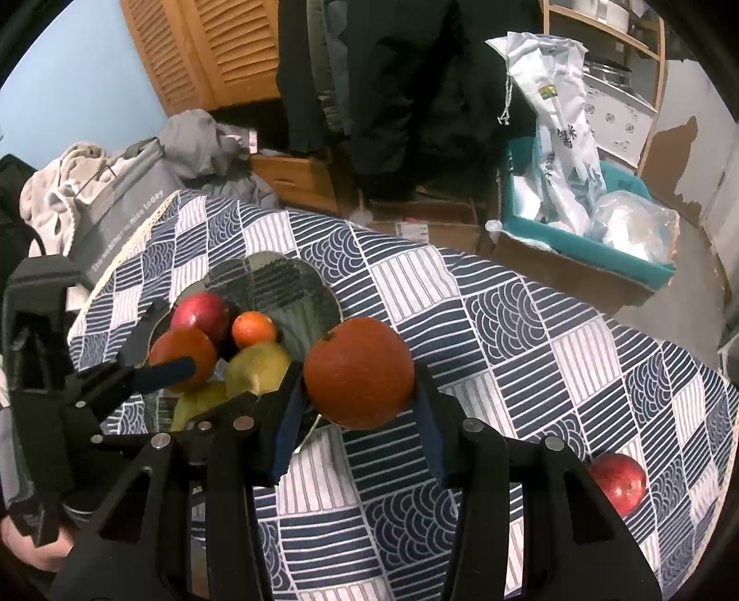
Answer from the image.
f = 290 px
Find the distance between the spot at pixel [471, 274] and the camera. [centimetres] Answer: Depth: 27.6 cm.
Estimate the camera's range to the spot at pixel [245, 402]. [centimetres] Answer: About 15.4 cm from the camera.
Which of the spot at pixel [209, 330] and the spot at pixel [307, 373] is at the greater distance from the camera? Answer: The spot at pixel [209, 330] is the more distant one.
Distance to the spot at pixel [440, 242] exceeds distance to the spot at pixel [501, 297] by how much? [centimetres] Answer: Something like 38.1 cm.
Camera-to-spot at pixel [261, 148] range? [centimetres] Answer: It's 85.8 cm away.
